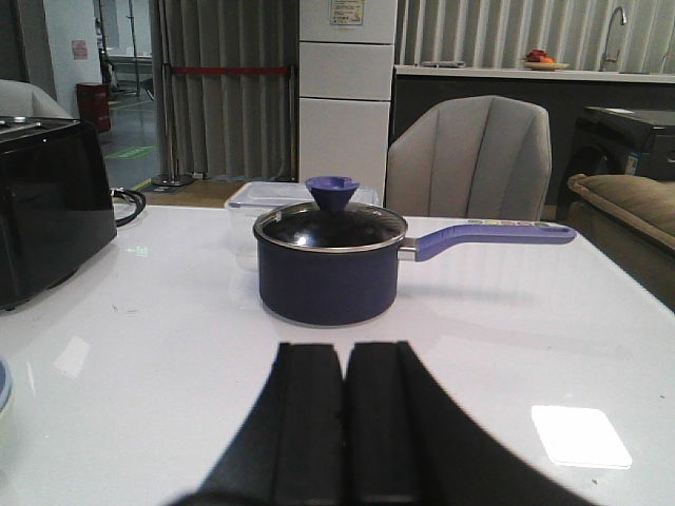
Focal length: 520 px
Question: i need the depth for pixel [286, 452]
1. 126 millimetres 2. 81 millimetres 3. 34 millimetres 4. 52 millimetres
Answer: 2

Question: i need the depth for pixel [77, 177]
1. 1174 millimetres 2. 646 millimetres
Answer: 2

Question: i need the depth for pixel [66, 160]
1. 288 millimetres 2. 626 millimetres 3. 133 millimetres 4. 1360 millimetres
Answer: 2

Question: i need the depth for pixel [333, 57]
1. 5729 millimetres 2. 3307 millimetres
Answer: 2

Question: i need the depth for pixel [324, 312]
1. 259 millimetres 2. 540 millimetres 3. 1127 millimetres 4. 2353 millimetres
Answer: 2

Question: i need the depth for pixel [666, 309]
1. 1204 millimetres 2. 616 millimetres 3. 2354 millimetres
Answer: 2

